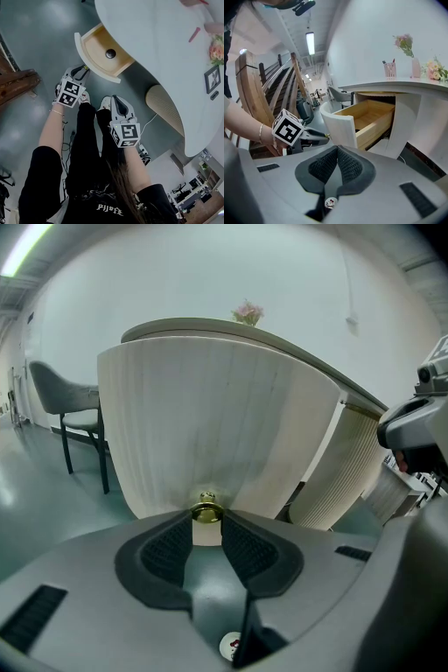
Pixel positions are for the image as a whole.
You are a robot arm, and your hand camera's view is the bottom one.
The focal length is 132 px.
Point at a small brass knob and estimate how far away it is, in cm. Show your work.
Location: (207, 509)
Opposite edges: (192, 507), (222, 507)
Span in pixels = 222 − 192 = 30 px
Physical span ≈ 2.4 cm
Depth = focal length × physical span / span in pixels = 132 × 2.4 / 30 = 10.6 cm
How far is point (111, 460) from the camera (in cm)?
103.9
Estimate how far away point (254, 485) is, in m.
0.11
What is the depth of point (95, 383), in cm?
88.0
